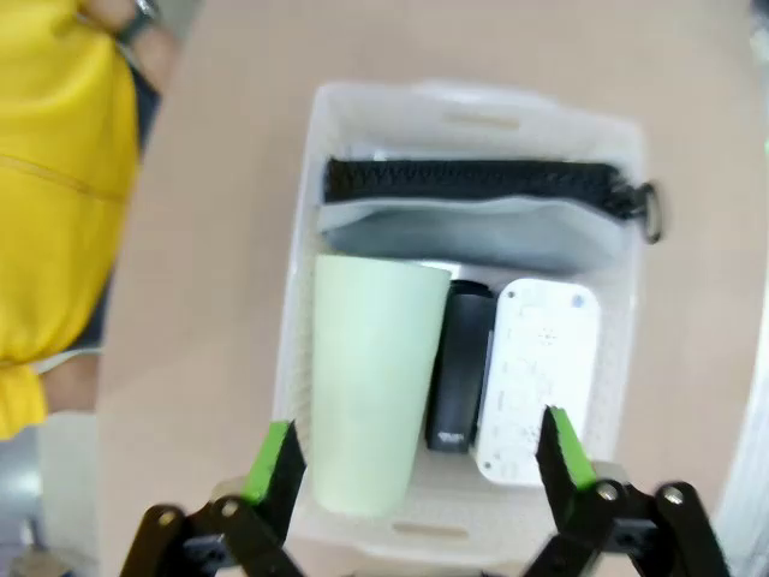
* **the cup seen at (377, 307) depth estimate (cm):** 24.9
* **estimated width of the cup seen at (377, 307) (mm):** 73
